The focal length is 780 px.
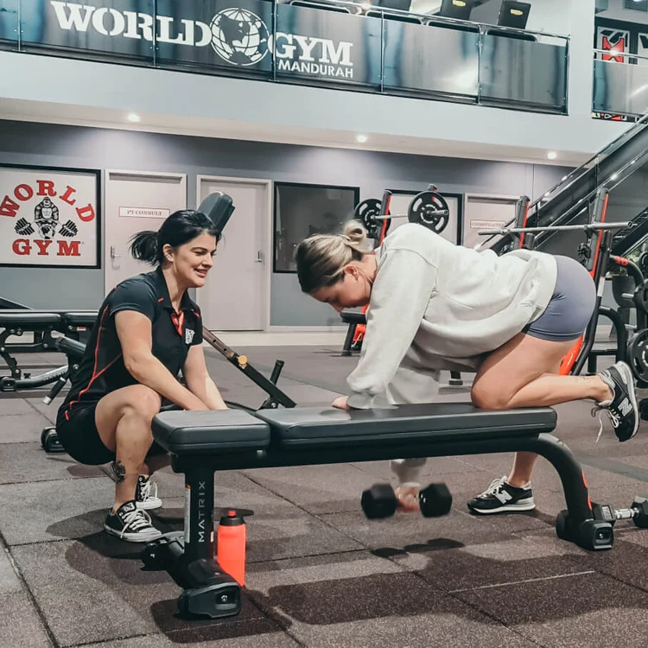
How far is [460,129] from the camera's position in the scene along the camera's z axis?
9.38m

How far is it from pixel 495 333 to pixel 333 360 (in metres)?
5.51

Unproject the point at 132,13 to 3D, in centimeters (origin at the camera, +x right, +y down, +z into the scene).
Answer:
(-195, -316, 791)

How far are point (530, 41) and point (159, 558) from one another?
30.3 feet

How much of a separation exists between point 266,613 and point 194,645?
0.22m

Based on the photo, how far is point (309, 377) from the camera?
6332 mm

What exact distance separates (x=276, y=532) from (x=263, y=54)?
7.04 m

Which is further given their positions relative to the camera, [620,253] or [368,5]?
[368,5]

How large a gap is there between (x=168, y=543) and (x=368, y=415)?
628 millimetres

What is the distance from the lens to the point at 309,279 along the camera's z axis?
2.03 meters

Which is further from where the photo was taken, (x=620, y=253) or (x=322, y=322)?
(x=322, y=322)

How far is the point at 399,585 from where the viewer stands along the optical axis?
200 cm

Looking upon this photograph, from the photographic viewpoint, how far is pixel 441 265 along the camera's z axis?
2.08 metres

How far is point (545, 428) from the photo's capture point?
2127 mm

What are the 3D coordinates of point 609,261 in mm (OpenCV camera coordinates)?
(1883, -413, 5125)

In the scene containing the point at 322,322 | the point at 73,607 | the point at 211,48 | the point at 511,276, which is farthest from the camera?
the point at 322,322

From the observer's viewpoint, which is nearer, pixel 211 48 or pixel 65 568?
pixel 65 568

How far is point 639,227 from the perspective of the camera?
22.2 feet

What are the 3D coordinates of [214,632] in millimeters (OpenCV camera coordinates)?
(-240, 678, 1707)

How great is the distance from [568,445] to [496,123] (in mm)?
6596

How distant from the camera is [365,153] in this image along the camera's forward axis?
10.1 m

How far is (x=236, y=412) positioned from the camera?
1929 millimetres

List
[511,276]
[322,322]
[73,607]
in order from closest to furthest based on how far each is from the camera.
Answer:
[73,607], [511,276], [322,322]
